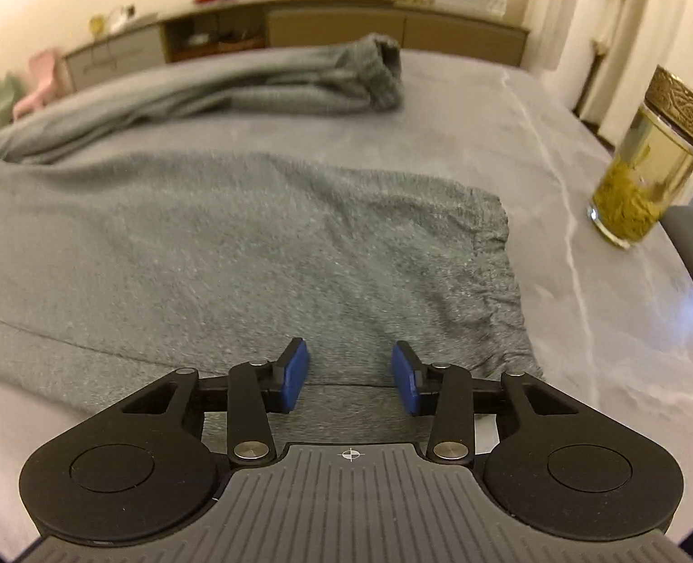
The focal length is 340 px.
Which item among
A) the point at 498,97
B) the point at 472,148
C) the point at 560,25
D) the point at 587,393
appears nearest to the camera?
the point at 587,393

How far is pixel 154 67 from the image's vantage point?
113.1 centimetres

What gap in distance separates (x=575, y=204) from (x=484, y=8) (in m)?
1.651

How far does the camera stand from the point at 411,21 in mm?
1095

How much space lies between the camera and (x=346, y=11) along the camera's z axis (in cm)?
105.9

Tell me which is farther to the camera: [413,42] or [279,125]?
[413,42]

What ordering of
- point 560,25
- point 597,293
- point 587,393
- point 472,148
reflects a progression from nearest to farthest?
point 587,393 < point 597,293 < point 472,148 < point 560,25

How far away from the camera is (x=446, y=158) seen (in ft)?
0.914

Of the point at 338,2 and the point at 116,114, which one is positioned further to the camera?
the point at 338,2

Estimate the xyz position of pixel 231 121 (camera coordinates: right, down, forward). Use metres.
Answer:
(-0.118, -0.164, 0.304)

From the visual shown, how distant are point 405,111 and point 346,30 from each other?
1178 millimetres

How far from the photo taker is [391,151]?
10.94 inches

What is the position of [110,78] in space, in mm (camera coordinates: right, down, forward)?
(-1150, -978, 1110)

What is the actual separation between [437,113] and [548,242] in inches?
7.74

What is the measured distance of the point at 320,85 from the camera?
1.018 ft

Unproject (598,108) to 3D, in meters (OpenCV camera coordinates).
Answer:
(1.356, -0.941, 1.268)

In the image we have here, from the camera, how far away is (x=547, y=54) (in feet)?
3.684

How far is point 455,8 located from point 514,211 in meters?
1.575

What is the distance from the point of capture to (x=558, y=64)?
1131 millimetres

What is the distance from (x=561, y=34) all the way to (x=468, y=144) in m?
1.512

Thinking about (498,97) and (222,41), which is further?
(222,41)

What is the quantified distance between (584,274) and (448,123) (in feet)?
0.691

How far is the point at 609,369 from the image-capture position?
0.538ft
